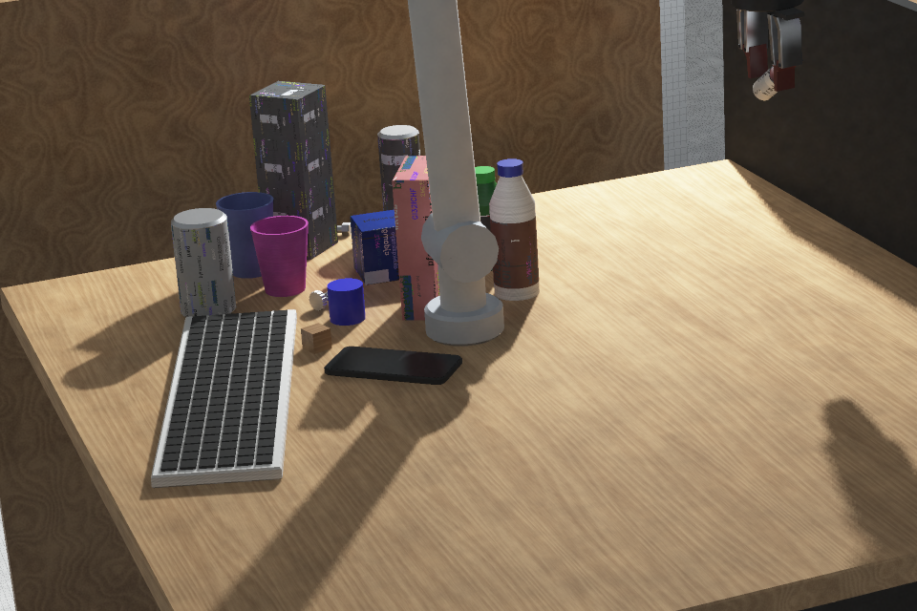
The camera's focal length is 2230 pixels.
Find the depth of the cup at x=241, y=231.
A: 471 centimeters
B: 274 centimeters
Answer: B
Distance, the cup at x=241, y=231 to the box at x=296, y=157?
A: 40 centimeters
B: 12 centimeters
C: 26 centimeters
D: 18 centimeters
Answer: B
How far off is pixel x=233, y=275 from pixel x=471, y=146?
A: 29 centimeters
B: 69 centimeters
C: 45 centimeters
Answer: C
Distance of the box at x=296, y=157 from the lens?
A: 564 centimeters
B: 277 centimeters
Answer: B
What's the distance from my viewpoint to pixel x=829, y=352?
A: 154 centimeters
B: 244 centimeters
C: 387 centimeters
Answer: B
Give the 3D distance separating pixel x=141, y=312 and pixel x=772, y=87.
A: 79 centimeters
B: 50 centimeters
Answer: A
